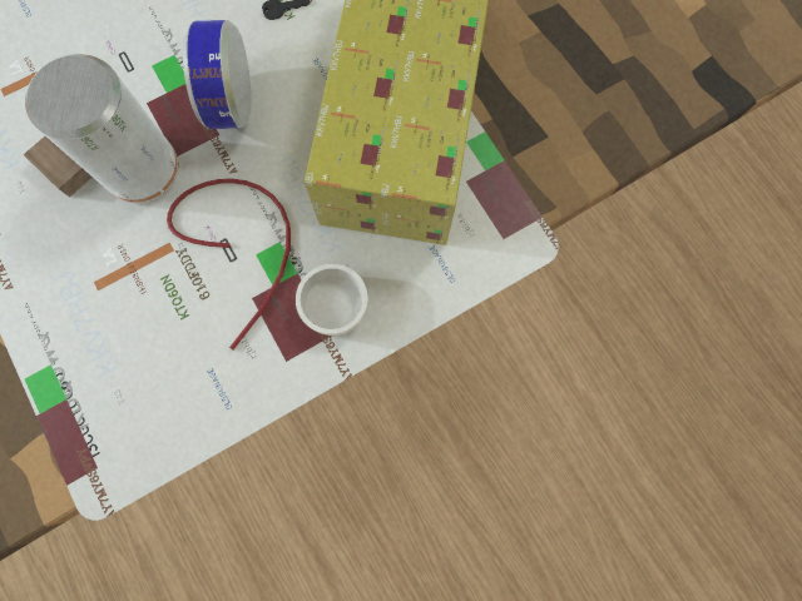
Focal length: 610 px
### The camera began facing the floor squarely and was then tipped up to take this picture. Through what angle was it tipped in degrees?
13

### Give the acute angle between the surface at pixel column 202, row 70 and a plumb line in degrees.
62

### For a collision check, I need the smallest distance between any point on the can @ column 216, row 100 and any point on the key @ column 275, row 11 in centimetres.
5.6

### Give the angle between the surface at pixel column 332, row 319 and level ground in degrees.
0

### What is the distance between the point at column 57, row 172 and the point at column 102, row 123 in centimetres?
13.4

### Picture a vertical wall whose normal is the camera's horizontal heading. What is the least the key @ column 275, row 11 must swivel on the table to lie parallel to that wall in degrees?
15

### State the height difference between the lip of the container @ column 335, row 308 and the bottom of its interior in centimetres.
1.8

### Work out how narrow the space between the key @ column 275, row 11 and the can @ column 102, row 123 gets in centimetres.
15.2

